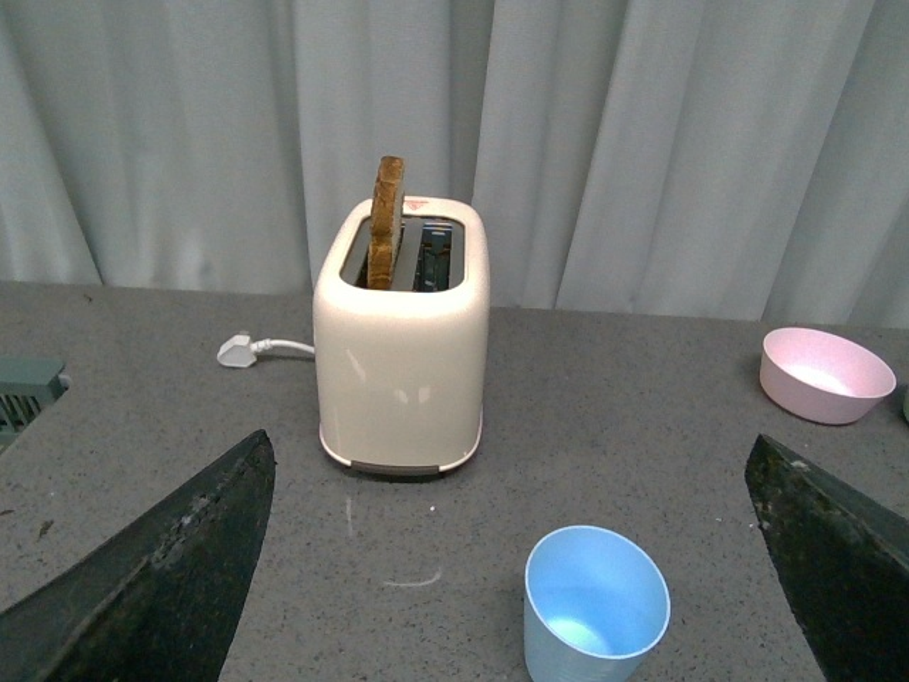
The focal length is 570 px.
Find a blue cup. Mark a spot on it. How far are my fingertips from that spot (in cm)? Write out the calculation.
Where the fingertips would meet: pixel (511, 452), depth ≈ 10.2 cm
Blue cup: pixel (594, 590), depth ≈ 35.3 cm
Ahead = object depth - fingertip depth = 35.3 - 10.2 = 25.1 cm
Right of the fingertips ≈ 7.8 cm
Down from the fingertips ≈ 13.2 cm
Total distance = √(ahead² + right² + down²) = √(25.1² + 7.8² + 13.2²) = 29.4 cm
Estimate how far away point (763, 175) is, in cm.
61.6
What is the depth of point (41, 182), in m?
0.631
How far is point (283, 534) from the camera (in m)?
0.413
